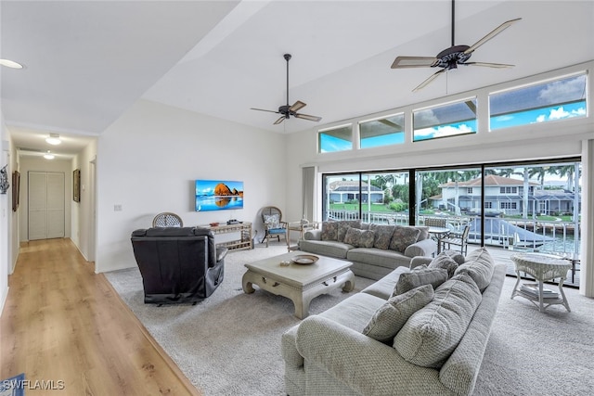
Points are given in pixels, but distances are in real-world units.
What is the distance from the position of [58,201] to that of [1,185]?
551cm

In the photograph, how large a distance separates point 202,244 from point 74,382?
1.49 meters

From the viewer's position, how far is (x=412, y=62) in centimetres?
271

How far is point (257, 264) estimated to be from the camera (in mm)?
3293

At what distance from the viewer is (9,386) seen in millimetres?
1735

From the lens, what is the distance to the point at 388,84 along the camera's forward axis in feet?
14.8

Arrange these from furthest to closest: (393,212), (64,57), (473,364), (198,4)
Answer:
(393,212) > (64,57) > (198,4) > (473,364)

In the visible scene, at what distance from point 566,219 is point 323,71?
4.52 meters

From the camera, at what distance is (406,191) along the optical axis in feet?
18.0

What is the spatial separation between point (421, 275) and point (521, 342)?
154 centimetres

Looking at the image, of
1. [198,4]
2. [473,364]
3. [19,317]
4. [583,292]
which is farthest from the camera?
[583,292]

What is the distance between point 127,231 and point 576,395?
5.82 metres

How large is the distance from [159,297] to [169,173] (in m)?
2.80

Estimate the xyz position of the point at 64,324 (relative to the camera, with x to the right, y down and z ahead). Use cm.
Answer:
(-243, 132, 261)

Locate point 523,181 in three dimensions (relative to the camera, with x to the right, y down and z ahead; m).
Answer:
(3.83, -0.28, 4.21)

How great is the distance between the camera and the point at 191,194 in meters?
5.41

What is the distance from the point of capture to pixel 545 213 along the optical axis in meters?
4.10

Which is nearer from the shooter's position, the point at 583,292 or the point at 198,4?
the point at 198,4

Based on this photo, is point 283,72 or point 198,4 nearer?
point 198,4

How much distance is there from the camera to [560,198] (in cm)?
395

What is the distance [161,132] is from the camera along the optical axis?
4965 millimetres

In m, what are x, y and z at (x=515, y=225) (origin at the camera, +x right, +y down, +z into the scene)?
(3.82, 0.49, 4.38)

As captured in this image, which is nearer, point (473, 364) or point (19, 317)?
point (473, 364)
